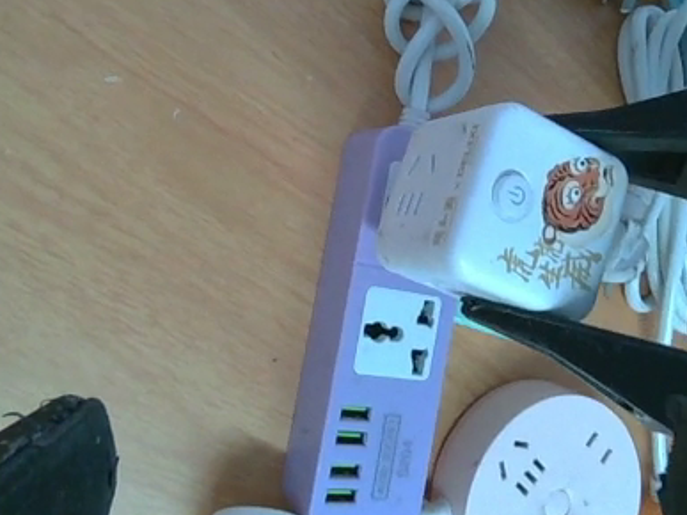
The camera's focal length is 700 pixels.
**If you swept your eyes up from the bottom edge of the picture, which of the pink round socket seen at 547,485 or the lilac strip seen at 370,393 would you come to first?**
the pink round socket

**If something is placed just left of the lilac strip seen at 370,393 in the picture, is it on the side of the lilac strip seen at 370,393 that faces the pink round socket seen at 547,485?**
no

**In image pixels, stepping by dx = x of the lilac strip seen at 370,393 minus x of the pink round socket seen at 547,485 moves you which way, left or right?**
left

